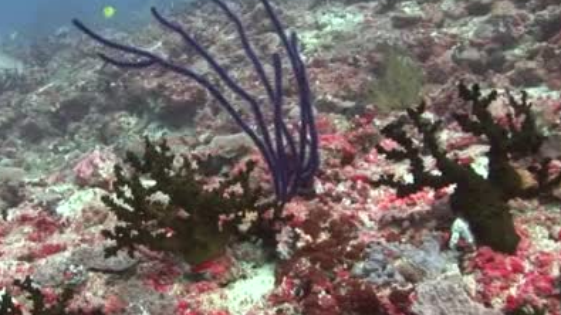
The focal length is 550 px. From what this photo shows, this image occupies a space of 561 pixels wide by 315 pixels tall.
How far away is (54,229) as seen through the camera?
15.8ft

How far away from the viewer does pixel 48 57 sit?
1776 centimetres

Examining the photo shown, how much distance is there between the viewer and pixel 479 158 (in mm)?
3895

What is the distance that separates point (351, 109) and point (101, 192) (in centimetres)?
307

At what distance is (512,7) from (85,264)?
23.5 feet

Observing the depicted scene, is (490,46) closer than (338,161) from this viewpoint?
No

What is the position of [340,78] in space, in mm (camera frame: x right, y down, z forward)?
(829, -1100, 7717)

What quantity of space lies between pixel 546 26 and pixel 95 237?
6261 mm

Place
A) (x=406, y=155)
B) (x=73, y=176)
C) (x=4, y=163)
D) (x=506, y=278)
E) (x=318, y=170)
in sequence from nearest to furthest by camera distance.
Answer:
(x=506, y=278), (x=406, y=155), (x=318, y=170), (x=73, y=176), (x=4, y=163)

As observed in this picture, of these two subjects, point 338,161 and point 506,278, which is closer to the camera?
point 506,278

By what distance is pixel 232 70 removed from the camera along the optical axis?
975 centimetres

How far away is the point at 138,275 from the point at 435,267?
173 cm

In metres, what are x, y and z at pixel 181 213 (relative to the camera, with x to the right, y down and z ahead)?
(-0.68, 0.38, 3.74)

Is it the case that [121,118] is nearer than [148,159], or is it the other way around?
[148,159]

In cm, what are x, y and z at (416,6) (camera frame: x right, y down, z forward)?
(245, -273, 1000)

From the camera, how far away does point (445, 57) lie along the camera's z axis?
7372 mm

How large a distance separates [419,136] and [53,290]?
10.2 feet

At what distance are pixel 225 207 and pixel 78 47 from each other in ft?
51.0

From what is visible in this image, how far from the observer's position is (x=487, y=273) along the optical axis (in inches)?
107

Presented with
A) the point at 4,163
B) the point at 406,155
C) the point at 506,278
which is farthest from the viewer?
the point at 4,163

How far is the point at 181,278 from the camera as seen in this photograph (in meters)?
3.24

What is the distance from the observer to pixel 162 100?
30.8ft

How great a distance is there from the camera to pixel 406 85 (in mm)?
6036
